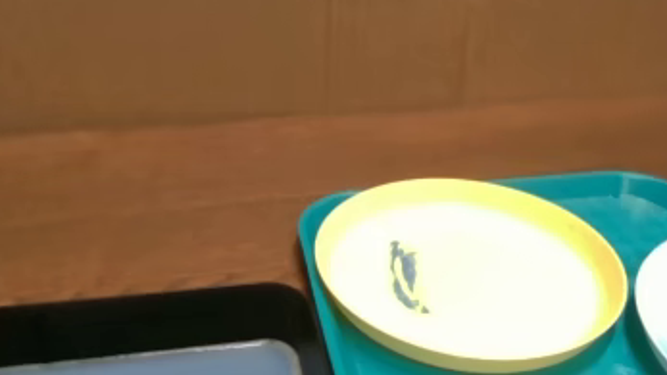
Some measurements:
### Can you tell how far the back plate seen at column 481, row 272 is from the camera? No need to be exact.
That's 40 cm.

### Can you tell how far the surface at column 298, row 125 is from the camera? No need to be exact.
That's 61 cm.

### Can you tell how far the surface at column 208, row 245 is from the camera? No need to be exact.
That's 42 cm.

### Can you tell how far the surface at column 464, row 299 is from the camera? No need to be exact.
That's 38 cm.

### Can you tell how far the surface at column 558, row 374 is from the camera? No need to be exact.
That's 33 cm.

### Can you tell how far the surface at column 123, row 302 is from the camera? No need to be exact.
That's 31 cm.

